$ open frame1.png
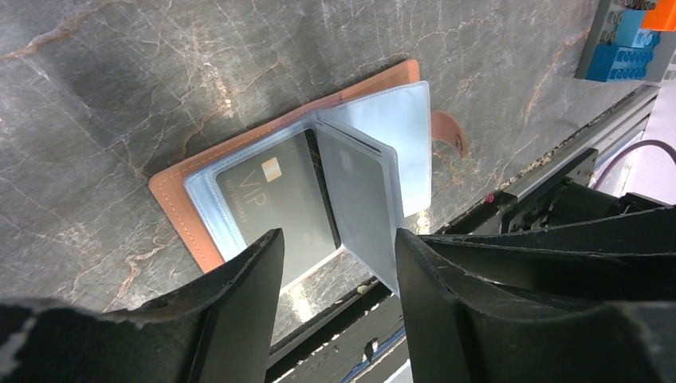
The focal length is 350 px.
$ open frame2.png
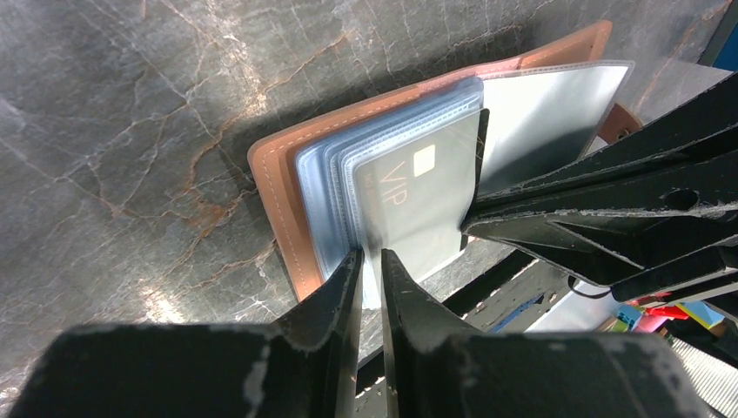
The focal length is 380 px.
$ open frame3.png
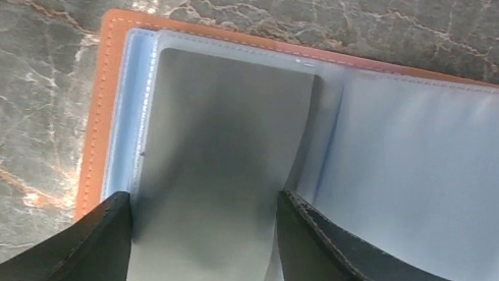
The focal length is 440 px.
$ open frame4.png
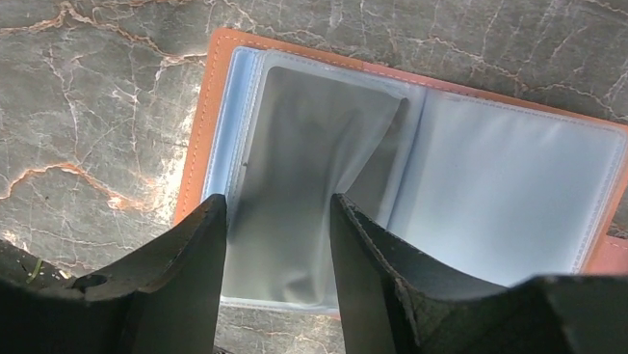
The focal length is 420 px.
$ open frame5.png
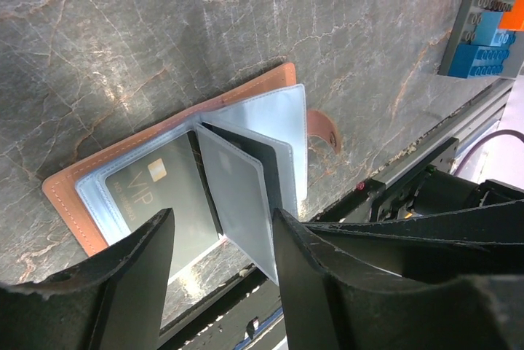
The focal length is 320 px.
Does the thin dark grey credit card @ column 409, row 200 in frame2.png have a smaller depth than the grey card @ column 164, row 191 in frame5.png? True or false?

true

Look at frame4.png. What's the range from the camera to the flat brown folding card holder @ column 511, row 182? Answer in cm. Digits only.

15.3

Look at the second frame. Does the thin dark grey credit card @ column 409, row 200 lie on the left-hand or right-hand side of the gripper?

right

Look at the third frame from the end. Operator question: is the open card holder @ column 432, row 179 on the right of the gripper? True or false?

true

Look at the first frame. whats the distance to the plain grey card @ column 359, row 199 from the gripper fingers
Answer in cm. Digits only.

3.0

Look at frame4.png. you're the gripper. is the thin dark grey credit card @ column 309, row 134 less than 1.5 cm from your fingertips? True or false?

false

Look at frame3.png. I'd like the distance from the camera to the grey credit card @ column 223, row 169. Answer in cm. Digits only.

14.7

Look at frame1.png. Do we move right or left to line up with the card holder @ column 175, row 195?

left

